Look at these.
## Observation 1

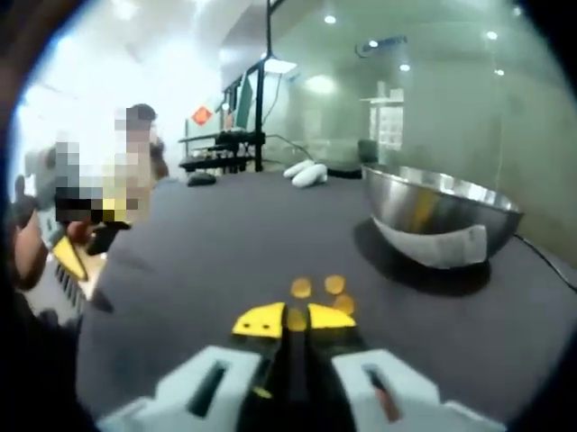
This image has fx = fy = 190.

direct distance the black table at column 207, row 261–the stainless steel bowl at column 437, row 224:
204 mm
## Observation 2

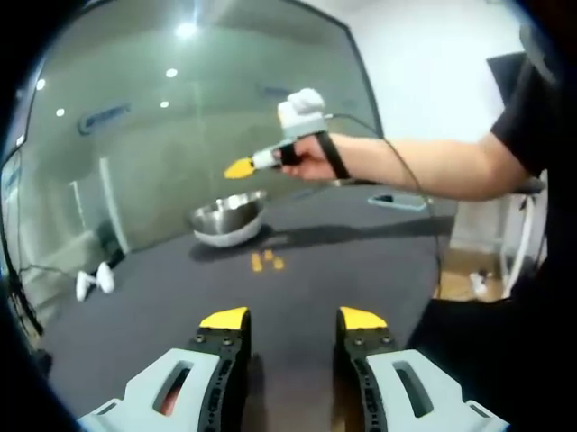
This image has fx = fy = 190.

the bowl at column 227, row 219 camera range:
319 mm
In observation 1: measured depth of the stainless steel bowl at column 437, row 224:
104 mm
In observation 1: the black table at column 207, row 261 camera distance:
175 mm
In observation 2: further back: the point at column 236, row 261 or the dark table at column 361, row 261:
the point at column 236, row 261
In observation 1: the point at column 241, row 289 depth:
142 mm
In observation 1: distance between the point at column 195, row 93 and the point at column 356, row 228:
3451 mm
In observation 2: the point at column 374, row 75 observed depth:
1160 mm
